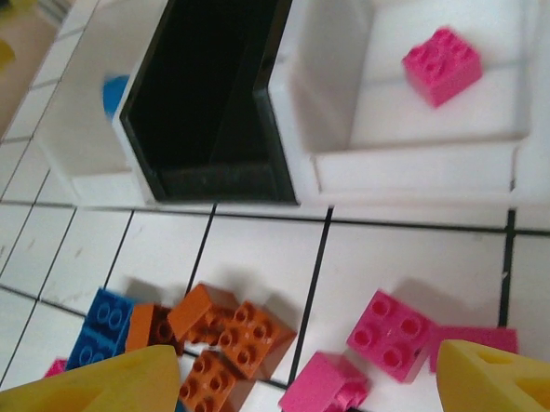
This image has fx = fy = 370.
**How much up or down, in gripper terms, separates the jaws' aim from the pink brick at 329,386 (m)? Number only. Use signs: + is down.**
0.06

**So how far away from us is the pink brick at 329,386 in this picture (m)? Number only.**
0.16

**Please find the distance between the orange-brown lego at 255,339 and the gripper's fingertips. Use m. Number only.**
0.11

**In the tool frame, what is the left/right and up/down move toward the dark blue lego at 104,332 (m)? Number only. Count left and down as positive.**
0.14, 0.12

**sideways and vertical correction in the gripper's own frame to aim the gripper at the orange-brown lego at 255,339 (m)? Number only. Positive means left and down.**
0.03, 0.07

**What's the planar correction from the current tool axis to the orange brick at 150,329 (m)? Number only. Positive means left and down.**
0.09, 0.09

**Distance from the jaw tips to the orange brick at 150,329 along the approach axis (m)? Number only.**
0.11

